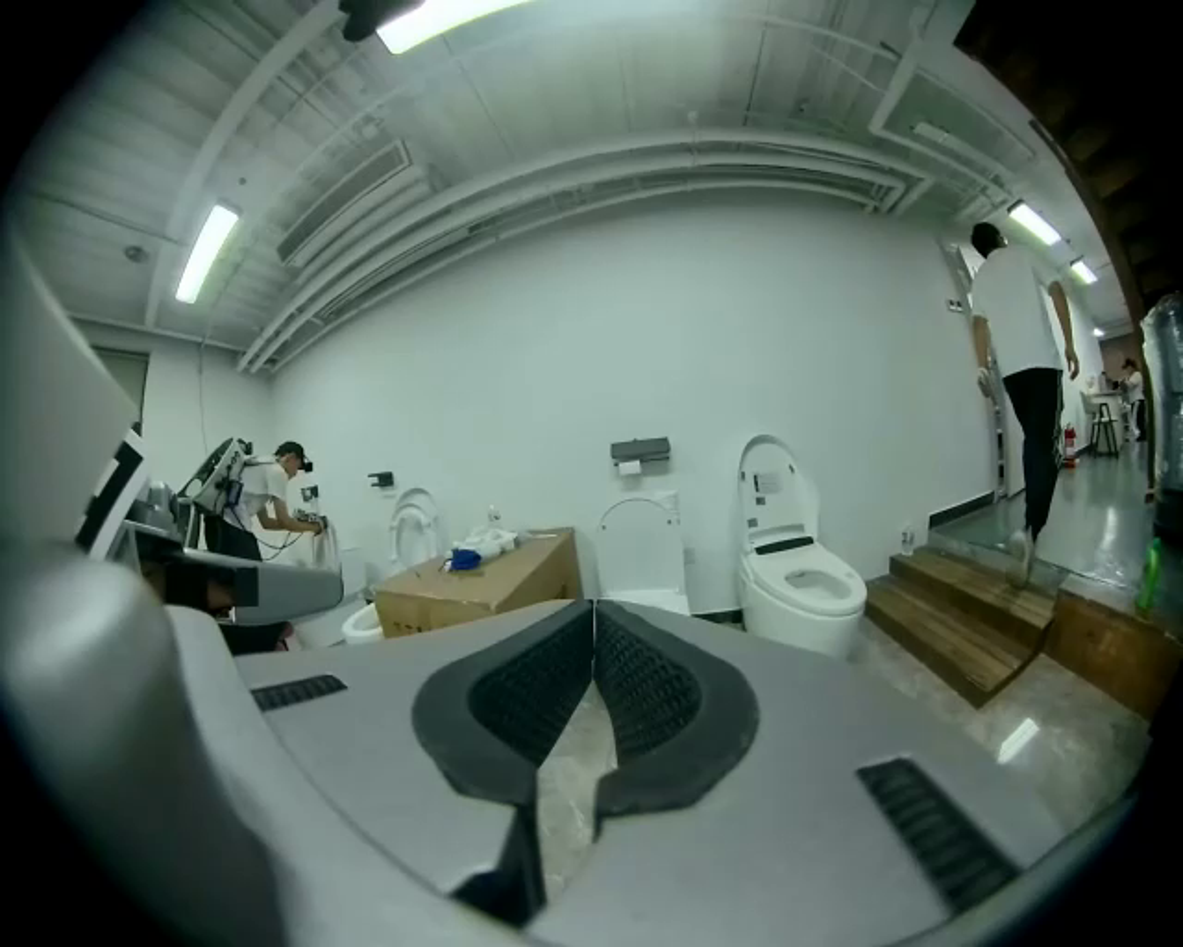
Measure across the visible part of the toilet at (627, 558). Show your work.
Real size ≈ 36.3 cm
Endpoints: (597, 562), (683, 552)
Size in the image = √((683 - 597)² + (562 - 552)²) = 87 px
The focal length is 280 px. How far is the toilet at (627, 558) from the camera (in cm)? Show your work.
Depth = focal length × real size / size in the image = 280 × 36.3 / 87 = 116.8 cm
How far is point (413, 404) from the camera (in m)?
1.64
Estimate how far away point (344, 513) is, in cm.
182.8
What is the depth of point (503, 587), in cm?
81.2
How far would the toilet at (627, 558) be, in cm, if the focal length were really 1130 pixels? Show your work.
Depth = focal length × real size / size in the image = 1130 × 36.3 / 87 = 471.5 cm
